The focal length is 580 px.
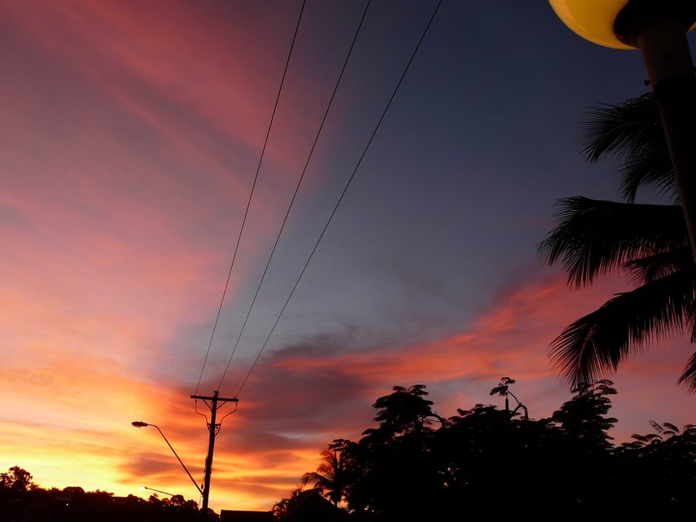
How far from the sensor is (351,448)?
3283cm

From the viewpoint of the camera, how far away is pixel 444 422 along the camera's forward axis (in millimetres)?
23534

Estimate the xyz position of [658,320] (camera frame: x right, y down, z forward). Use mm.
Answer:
(4842, 930, 9200)

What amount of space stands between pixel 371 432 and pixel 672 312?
31.4 metres

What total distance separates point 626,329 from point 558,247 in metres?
1.64

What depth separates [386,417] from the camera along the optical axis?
37.4 m

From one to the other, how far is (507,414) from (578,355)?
12841 millimetres

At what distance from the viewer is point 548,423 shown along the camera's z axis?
20.7m

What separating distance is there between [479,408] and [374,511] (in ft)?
24.0

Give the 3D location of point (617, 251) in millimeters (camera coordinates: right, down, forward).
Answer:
(4544, -164, 9909)

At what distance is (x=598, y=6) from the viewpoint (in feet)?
7.66

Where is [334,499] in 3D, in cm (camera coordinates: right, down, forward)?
(-109, 1966, 4792)

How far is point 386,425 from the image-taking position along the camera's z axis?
3727 cm

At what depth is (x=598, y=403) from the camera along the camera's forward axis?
20624mm

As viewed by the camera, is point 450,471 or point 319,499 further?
point 319,499

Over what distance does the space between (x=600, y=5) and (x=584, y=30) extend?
139 mm

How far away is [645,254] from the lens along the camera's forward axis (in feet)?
33.7

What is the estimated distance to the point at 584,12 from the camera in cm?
237

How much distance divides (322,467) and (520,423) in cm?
3889

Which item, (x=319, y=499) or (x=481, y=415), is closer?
(x=481, y=415)
